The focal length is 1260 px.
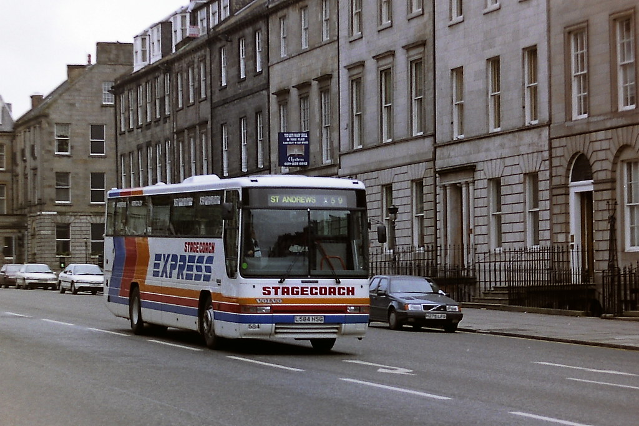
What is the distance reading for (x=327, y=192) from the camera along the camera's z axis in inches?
866

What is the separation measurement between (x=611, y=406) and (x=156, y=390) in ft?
17.6

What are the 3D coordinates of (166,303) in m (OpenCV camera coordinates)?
(-3.04, 1.81, 25.11)

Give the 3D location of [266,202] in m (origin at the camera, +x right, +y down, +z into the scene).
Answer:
(-0.91, -0.19, 21.73)

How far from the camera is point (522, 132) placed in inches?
1596

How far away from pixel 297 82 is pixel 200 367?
1539 inches

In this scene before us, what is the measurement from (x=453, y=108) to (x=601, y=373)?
26.6m

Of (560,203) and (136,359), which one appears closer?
(136,359)

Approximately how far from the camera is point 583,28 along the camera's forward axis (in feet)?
124

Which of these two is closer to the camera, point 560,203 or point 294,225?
point 294,225

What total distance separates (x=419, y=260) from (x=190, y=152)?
87.6 feet

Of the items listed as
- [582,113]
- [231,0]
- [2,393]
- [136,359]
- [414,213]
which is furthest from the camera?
[231,0]

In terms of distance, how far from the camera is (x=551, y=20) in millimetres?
39031

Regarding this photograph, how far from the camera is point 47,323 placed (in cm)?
3039

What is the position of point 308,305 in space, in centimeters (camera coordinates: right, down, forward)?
(-19, 156, 2139)

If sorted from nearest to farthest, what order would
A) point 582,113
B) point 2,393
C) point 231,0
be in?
1. point 2,393
2. point 582,113
3. point 231,0

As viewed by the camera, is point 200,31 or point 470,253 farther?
point 200,31

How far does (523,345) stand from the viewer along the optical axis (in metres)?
24.9

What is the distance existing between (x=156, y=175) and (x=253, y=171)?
16529 mm

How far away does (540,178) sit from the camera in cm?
3956

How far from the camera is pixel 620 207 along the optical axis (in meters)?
36.2

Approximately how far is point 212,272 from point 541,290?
1694cm

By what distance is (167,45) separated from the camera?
76.6 metres
